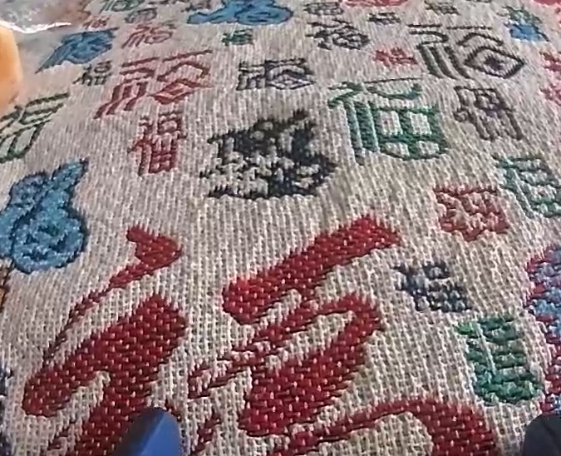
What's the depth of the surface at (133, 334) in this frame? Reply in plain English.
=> The estimated depth of the surface at (133, 334) from the camera is 13.4cm.
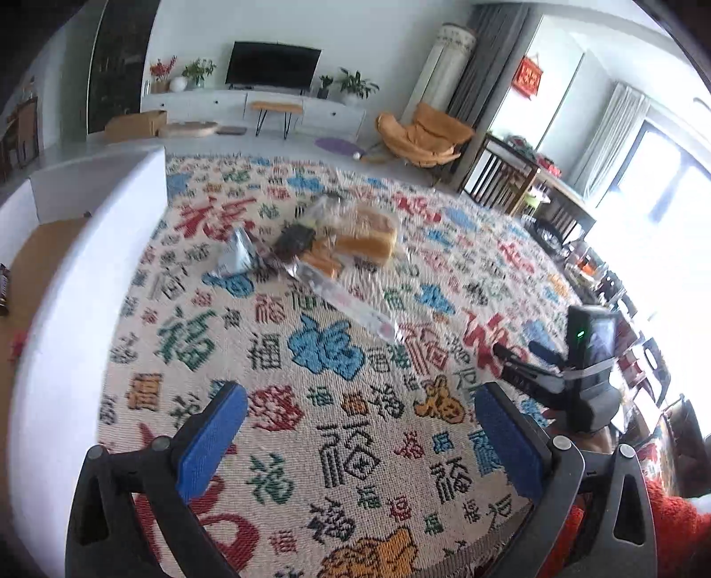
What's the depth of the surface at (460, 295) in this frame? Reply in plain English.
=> The estimated depth of the surface at (460, 295) from the camera is 39.1cm.
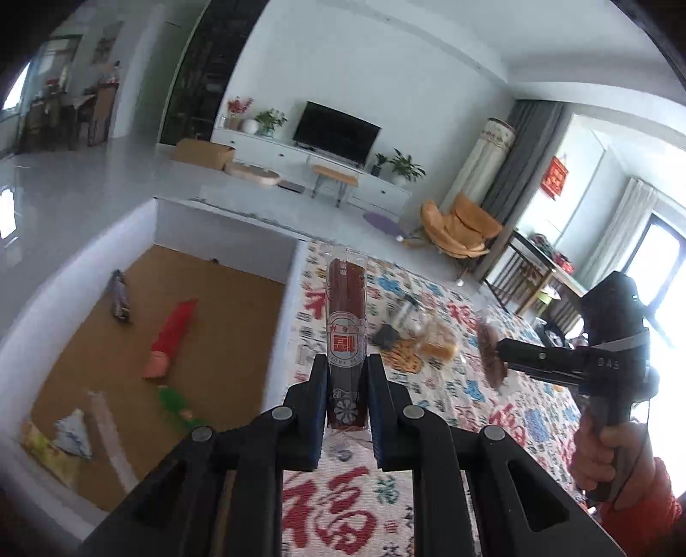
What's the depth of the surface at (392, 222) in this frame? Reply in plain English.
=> The estimated depth of the surface at (392, 222) from the camera is 284.3cm.
